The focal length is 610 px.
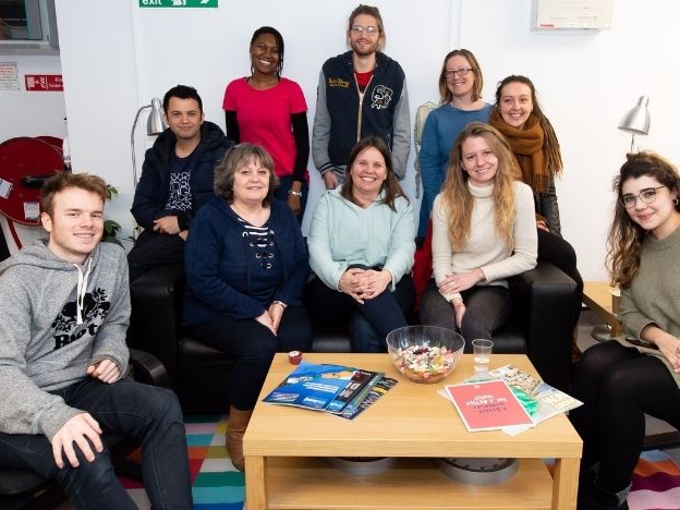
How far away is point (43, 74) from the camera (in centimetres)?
447

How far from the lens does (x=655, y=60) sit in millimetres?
3433

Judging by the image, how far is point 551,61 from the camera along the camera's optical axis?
3455 mm

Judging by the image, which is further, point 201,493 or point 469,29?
point 469,29

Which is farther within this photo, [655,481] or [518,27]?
[518,27]

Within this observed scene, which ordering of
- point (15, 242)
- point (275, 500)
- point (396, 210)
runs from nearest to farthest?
point (275, 500)
point (396, 210)
point (15, 242)

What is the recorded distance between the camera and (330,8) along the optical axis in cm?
345

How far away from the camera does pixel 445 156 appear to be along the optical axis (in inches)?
124

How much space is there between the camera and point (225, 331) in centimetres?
235

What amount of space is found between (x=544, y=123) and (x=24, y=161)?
3.36 m

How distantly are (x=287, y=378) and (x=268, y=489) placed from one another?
0.33 metres

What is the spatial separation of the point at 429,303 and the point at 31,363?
1486 millimetres

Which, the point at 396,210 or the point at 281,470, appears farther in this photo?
the point at 396,210

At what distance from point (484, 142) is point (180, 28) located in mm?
1991

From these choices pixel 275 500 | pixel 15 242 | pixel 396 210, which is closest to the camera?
pixel 275 500

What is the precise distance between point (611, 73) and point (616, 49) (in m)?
0.13

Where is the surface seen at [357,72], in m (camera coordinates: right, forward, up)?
(0.09, 3.17, 0.95)

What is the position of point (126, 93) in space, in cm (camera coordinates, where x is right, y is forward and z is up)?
(-126, 362, 96)

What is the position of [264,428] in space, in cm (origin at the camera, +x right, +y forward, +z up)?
(-20, 160, -45)

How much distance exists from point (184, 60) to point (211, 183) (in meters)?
1.05

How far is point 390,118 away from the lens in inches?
127

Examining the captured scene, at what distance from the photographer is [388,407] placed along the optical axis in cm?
171

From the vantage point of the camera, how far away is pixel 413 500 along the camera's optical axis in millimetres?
1691
